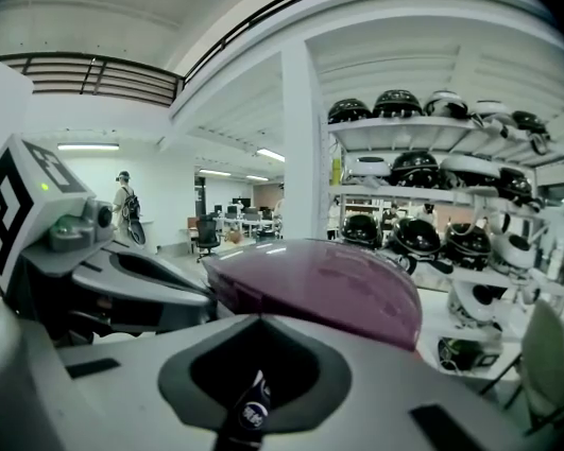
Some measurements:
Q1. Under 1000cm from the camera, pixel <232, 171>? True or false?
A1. True

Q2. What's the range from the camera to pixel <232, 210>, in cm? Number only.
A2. 598.7

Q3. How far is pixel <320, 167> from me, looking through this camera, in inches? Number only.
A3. 41.3

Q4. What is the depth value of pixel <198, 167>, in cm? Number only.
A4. 455.5

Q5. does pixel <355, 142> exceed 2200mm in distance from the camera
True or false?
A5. False

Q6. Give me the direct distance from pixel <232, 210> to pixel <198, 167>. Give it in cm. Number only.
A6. 207.3

